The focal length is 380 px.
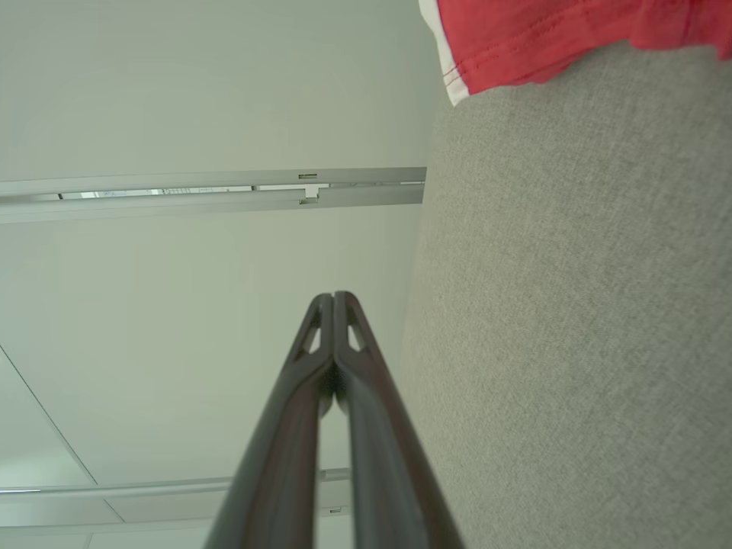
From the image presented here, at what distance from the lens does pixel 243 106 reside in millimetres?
592

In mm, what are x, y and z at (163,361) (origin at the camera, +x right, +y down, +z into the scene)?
(-491, 213, 851)

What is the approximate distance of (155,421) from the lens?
963 mm

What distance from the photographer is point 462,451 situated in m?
0.318

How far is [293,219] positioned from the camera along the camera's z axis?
2.301 feet

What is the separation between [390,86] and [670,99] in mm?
540

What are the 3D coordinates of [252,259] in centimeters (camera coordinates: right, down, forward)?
(-23.0, -3.0, 73.5)

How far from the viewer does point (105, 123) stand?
1.865 feet

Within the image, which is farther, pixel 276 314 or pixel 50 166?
pixel 276 314

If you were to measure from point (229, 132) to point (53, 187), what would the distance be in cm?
34.4

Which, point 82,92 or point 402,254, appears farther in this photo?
point 402,254

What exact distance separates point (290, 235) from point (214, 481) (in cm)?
93.4

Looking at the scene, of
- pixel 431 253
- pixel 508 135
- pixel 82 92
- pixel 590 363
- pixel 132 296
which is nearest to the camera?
pixel 590 363

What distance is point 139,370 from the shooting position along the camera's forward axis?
2.818 feet

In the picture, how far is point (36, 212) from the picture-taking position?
61.9 cm

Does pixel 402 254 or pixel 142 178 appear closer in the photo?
pixel 142 178

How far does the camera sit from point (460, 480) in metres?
0.325

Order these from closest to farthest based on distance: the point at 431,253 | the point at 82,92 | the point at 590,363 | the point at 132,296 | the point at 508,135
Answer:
the point at 590,363, the point at 508,135, the point at 431,253, the point at 82,92, the point at 132,296

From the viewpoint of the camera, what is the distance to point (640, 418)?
155mm

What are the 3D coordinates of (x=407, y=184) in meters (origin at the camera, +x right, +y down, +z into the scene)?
(0.075, -0.166, 0.709)

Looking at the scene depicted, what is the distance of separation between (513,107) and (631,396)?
16.2 centimetres

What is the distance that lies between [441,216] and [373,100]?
37.4 cm

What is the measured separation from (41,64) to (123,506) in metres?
1.362
